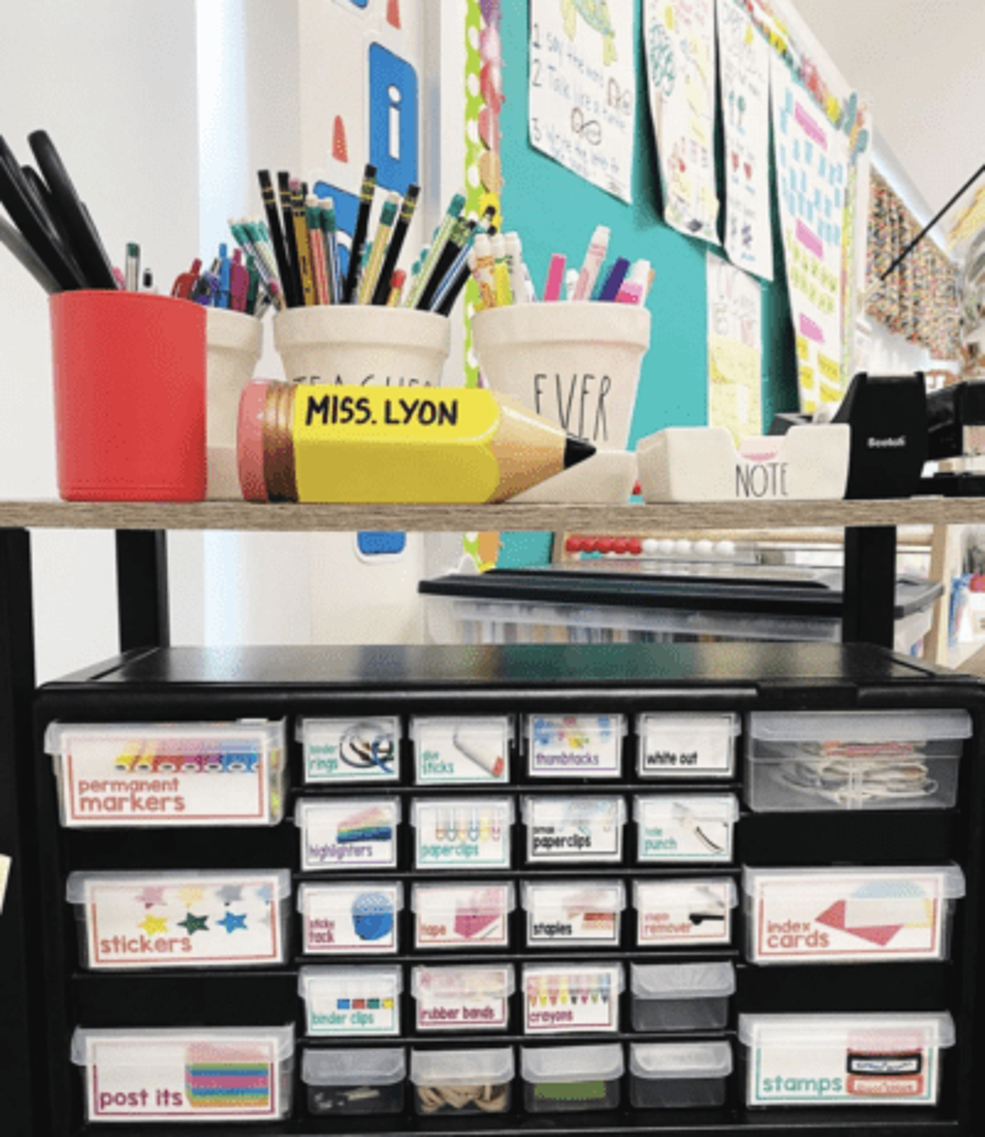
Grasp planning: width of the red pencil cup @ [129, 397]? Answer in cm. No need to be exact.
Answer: 7 centimeters.
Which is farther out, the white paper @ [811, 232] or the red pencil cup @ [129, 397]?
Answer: The white paper.
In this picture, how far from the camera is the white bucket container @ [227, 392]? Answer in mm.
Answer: 711 millimeters.
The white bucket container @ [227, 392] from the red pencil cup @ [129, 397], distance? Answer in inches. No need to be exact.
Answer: 5 inches.
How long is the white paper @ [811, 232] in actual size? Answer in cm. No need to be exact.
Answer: 69 centimeters.
